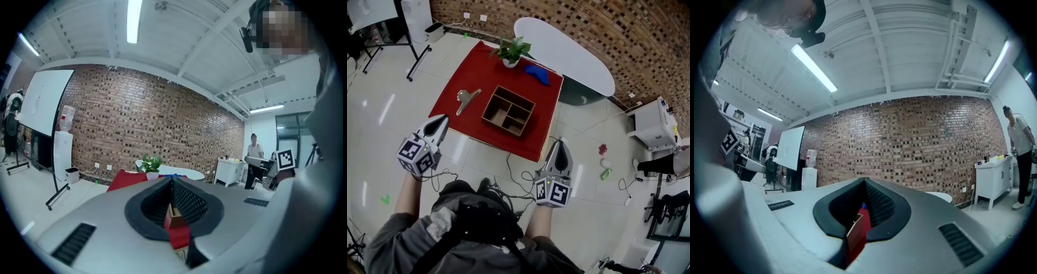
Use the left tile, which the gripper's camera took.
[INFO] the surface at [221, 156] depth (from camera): 2.5 m.
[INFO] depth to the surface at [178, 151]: 1.9 m.
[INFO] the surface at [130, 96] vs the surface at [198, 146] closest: The surface at [130, 96].
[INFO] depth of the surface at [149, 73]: 1.7 m.
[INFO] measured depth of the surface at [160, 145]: 1.8 m.
